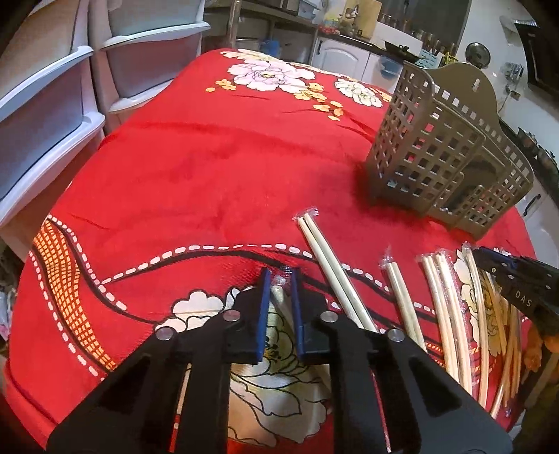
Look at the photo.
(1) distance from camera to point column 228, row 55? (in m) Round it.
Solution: The distance from the camera to point column 228, row 55 is 0.36 m.
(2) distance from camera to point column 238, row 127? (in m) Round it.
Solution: The distance from the camera to point column 238, row 127 is 0.21 m.
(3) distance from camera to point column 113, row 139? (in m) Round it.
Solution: The distance from the camera to point column 113, row 139 is 0.17 m.
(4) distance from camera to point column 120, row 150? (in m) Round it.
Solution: The distance from the camera to point column 120, row 150 is 0.16 m.
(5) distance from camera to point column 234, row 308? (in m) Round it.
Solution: The distance from the camera to point column 234, row 308 is 0.09 m.
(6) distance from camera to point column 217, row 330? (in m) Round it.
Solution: The distance from the camera to point column 217, row 330 is 0.07 m.
